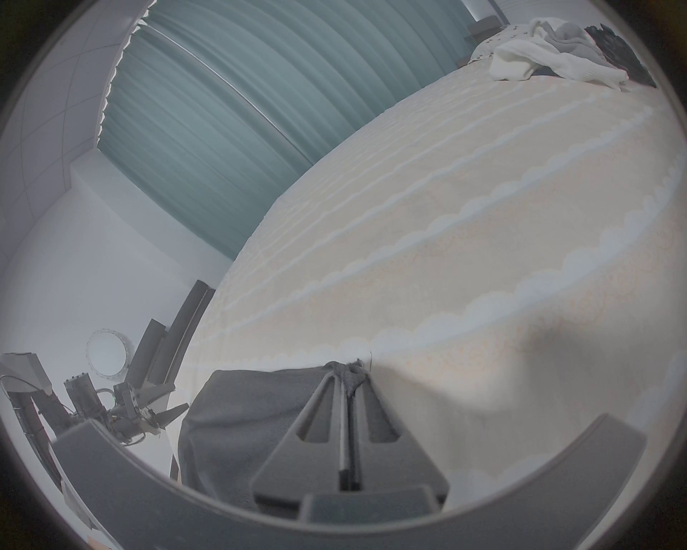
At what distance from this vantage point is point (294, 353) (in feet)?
0.50

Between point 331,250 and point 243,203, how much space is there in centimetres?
183.5

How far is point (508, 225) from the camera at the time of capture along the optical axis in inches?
3.45

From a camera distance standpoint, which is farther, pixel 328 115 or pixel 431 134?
pixel 328 115

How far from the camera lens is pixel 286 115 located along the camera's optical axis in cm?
105.8

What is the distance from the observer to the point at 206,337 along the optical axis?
1.384 feet

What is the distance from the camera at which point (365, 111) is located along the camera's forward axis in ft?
3.37

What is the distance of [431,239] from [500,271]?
2.17 inches

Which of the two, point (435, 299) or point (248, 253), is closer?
point (435, 299)

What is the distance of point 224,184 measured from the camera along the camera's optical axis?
1.47 meters

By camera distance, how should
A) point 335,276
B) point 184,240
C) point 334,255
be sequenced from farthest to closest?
point 184,240, point 334,255, point 335,276

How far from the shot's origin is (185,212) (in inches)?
65.34

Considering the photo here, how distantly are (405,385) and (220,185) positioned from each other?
204.3 centimetres

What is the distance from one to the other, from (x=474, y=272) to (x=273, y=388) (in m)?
0.16

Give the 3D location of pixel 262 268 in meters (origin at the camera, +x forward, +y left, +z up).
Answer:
(0.380, 0.173, 0.015)

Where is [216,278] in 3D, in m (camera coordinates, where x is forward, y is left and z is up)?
(1.957, 1.507, -0.030)

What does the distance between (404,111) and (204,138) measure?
1.64 m

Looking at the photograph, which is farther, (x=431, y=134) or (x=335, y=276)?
(x=431, y=134)

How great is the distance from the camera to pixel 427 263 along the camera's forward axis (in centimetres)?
11.7

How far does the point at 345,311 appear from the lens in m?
0.14

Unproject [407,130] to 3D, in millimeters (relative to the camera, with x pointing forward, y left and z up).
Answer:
(315, -135, 303)

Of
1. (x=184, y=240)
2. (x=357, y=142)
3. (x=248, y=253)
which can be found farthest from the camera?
(x=184, y=240)

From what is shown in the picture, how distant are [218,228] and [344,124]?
171.3 cm
